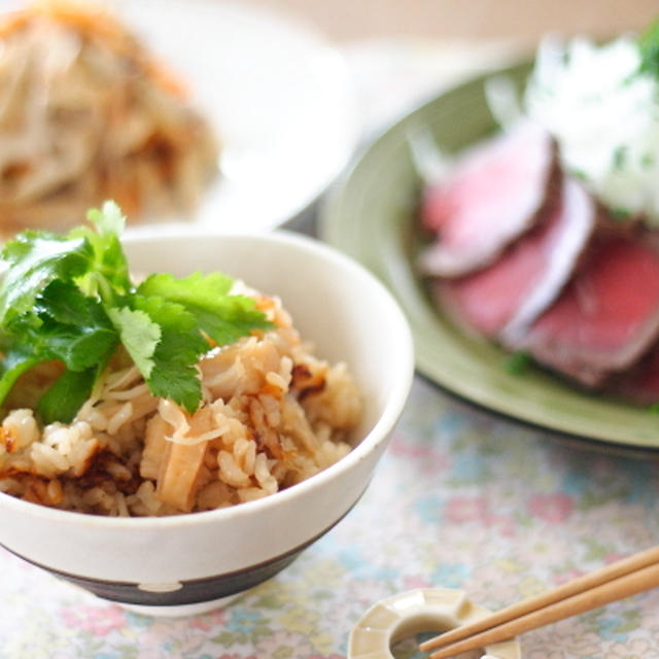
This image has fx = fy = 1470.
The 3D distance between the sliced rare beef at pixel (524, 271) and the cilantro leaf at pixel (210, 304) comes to 16.4 cm.
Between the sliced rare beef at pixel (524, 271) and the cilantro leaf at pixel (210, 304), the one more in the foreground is the cilantro leaf.
